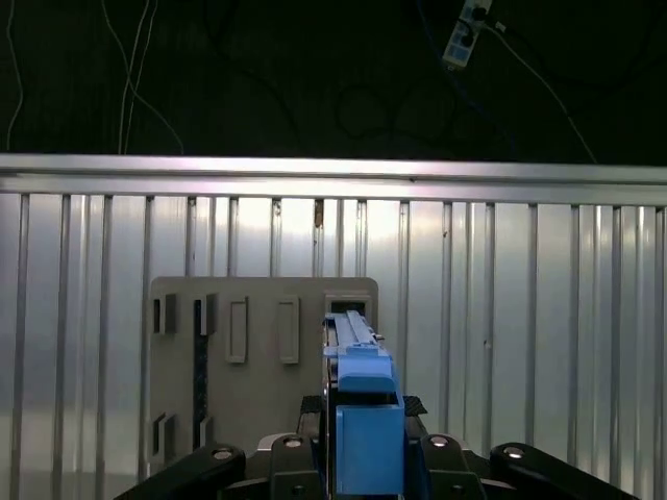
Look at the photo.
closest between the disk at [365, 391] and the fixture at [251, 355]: the disk
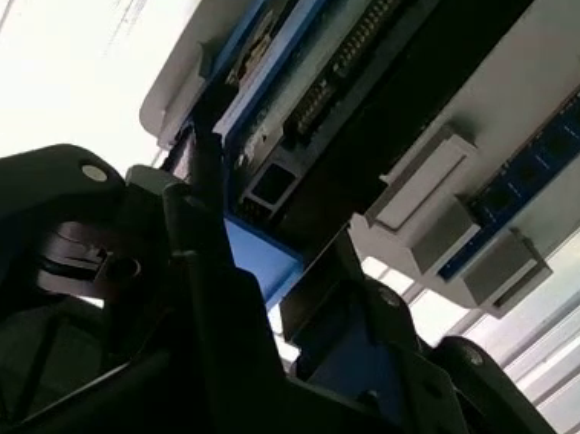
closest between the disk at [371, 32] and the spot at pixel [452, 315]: the disk at [371, 32]
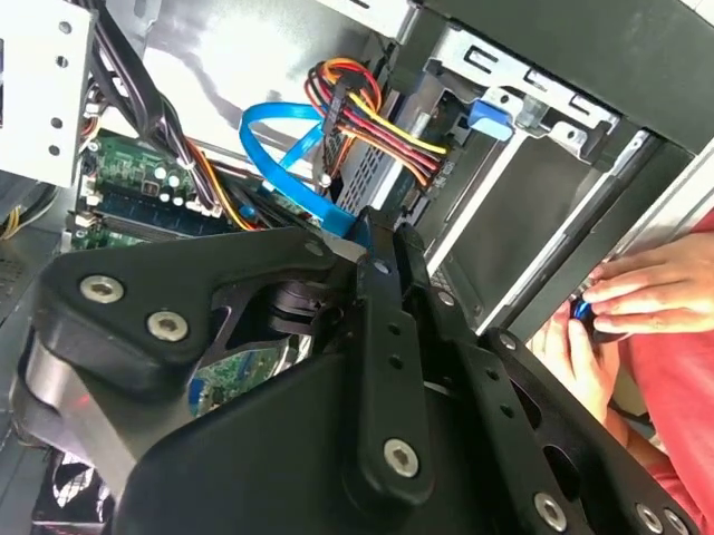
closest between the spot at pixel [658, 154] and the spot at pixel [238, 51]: the spot at pixel [658, 154]
